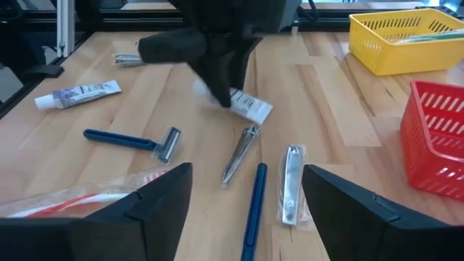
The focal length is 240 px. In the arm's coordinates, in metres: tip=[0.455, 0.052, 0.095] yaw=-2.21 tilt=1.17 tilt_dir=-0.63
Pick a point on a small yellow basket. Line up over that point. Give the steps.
Small yellow basket: pixel (390, 58)
Going straight down, the gripper lands at: (247, 249)
Gap right in the picture ≈ 0.210 m
Gap up in the picture ≈ 0.240 m
Picture right, in the arm's axes = (cos(yaw), sin(yaw)) = (cos(-2.21), sin(-2.21)) = (-0.597, -0.803)
Picture up, in the arm's axes = (-sin(yaw), cos(yaw)) = (0.803, -0.597)
Move = gap right · picture right + gap up · picture up = 0.210 · (-0.597, -0.803) + 0.240 · (0.803, -0.597) = (0.067, -0.312) m
Goal = tip + move = (0.455, 0.052) + (0.067, -0.312) = (0.522, -0.260) m
Distance to move = √(0.067² + (-0.312)²) = 0.319 m
Lined up before moving (within 0.02 m)? 0.319 ≥ 0.02, so no
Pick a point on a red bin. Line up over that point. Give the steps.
Red bin: pixel (440, 176)
Going straight down, the gripper lands at: (247, 249)
Gap right in the picture ≈ 0.167 m
Gap up in the picture ≈ 0.052 m
Picture right, in the arm's axes = (cos(yaw), sin(yaw)) = (cos(-2.21), sin(-2.21)) = (-0.597, -0.803)
Picture up, in the arm's axes = (-sin(yaw), cos(yaw)) = (0.803, -0.597)
Move = gap right · picture right + gap up · picture up = 0.167 · (-0.597, -0.803) + 0.052 · (0.803, -0.597) = (-0.058, -0.165) m
Goal = tip + move = (0.455, 0.052) + (-0.058, -0.165) = (0.397, -0.113) m
Distance to move = √((-0.058)² + (-0.165)²) = 0.175 m
Lined up before moving (within 0.02 m)? 0.175 ≥ 0.02, so no
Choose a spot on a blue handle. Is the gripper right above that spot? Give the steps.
Blue handle: pixel (139, 143)
Going straight down, the gripper lands at: (247, 249)
Gap right in the picture ≈ -0.113 m
Gap up in the picture ≈ 0.109 m
Picture right, in the arm's axes = (cos(yaw), sin(yaw)) = (cos(-2.21), sin(-2.21)) = (-0.597, -0.803)
Picture up, in the arm's axes = (-sin(yaw), cos(yaw)) = (0.803, -0.597)
Move = gap right · picture right + gap up · picture up = -0.113 · (-0.597, -0.803) + 0.109 · (0.803, -0.597) = (0.155, 0.026) m
Goal = tip + move = (0.455, 0.052) + (0.155, 0.026) = (0.610, 0.078) m
Distance to move = √(0.155² + 0.026²) = 0.157 m
Lined up (within 0.02 m)? 0.157 ≥ 0.02, so no
